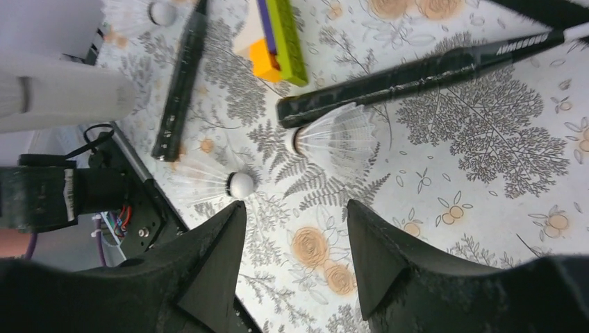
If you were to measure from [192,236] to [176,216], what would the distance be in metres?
0.329

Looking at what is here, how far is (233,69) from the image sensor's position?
340 millimetres

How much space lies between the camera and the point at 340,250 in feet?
0.911

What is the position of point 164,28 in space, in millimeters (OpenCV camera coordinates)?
(-180, -192, 402)

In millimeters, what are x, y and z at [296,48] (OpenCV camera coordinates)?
(0, -117, 290)

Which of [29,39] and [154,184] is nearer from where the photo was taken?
[154,184]

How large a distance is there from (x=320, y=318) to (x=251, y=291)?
8.4 centimetres

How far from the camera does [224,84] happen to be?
34.8 cm

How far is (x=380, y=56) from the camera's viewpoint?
257 millimetres

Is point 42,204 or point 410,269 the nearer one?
point 410,269

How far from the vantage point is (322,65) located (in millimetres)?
285

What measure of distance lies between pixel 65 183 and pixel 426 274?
40.5 cm

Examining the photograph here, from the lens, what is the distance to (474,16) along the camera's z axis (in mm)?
222

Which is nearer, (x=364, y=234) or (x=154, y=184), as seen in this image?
(x=364, y=234)

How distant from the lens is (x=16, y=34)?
0.488m

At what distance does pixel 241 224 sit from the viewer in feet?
0.451

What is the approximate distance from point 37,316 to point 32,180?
37.7cm
